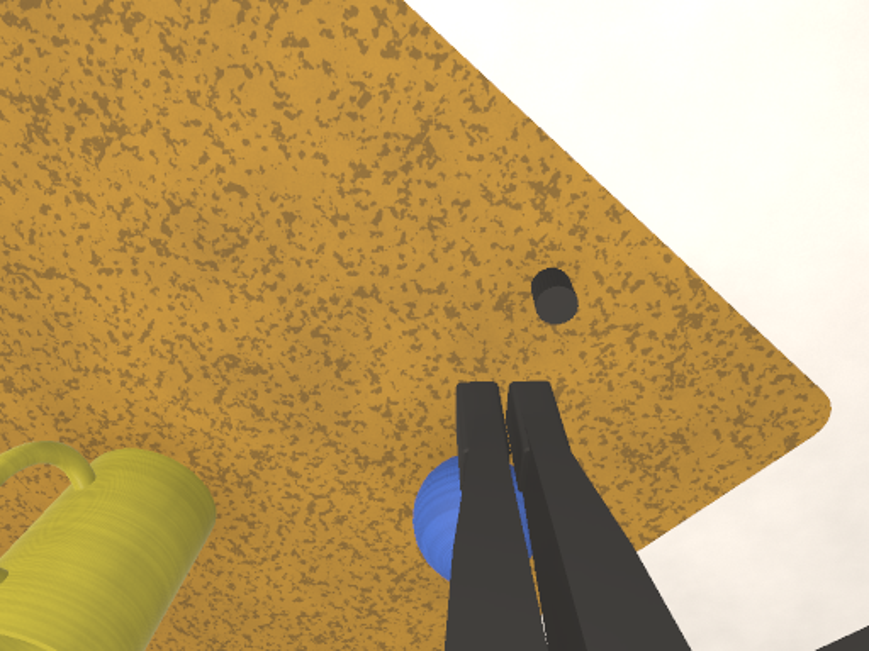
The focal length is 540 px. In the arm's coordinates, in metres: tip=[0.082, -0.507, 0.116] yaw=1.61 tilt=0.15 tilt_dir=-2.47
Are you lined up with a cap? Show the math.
Cap: at (554, 295)
Where the gripper would land: (492, 268)
Gap right in the image ≈ 0.023 m
Gap up in the image ≈ -0.003 m
Image right, in the arm's axes = (cos(yaw), sin(yaw)) = (cos(1.61), sin(1.61)) = (-0.039, 0.999)
Image up, in the arm's axes = (-sin(yaw), cos(yaw)) = (-0.999, -0.039)
Move = gap right * image right + gap up * image up = 0.023 * (-0.039, 0.999) + (-0.003) * (-0.999, -0.039) = (0.002, 0.023) m
Goal = tip + move = (0.082, -0.507) + (0.002, 0.023) = (0.084, -0.484) m
Length of the move = sqrt(0.002^2 + 0.023^2) = 0.023 m
Lined up (within 0.02 m)? 0.023 >= 0.02, so no
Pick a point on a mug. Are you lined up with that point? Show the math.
Mug: at (100, 550)
Where the gripper would land: (492, 268)
Gap right in the image ≈ -0.159 m
Gap up in the image ≈ -0.107 m
Image right, in the arm's axes = (cos(yaw), sin(yaw)) = (cos(1.61), sin(1.61)) = (-0.039, 0.999)
Image up, in the arm's axes = (-sin(yaw), cos(yaw)) = (-0.999, -0.039)
Move = gap right * image right + gap up * image up = -0.159 * (-0.039, 0.999) + (-0.107) * (-0.999, -0.039) = (0.113, -0.155) m
Goal = tip + move = (0.082, -0.507) + (0.113, -0.155) = (0.195, -0.662) m
Length of the move = sqrt(0.113^2 + (-0.155)^2) = 0.192 m
Lined up (within 0.02 m)? 0.192 >= 0.02, so no
